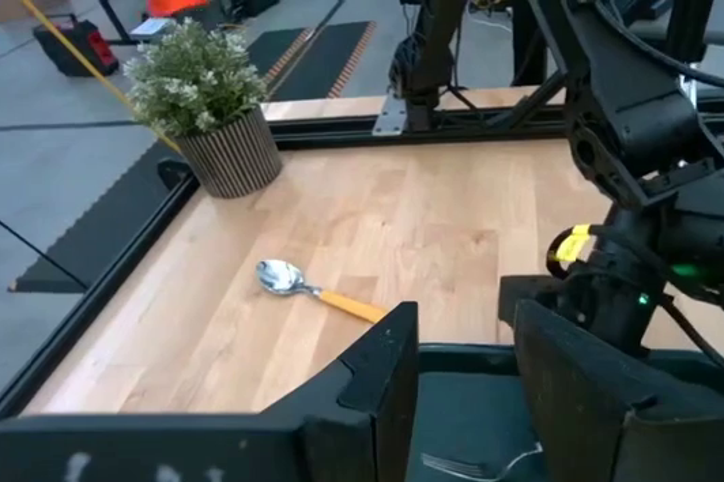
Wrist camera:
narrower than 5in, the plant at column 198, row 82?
no
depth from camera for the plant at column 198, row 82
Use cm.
It's 55.9cm away.
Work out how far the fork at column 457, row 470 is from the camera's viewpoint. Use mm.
Roughly 359mm from the viewpoint.
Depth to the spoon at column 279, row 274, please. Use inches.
It's about 20.5in away.
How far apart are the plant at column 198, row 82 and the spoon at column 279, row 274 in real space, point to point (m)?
Straight line: 0.273m.
